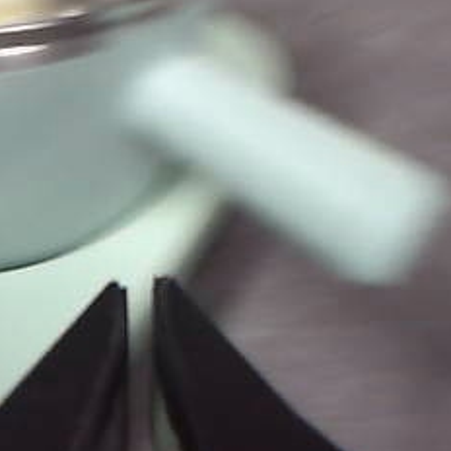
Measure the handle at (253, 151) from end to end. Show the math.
True span ~ 8.3 cm
Opposite edges: (133, 87), (423, 242)
Span in the image = sqrt((423 - 133)**2 + (242 - 87)**2) = 329 px
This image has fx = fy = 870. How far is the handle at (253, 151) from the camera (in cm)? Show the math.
Depth = focal length * true span / span in the image = 870 * 8.3 / 329 = 21.9 cm
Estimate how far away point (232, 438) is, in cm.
8.1
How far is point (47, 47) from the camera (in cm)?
21.2
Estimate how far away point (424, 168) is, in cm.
38.2
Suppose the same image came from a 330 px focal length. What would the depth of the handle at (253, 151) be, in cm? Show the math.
Depth = focal length * true span / span in the image = 330 * 8.3 / 329 = 8.3 cm
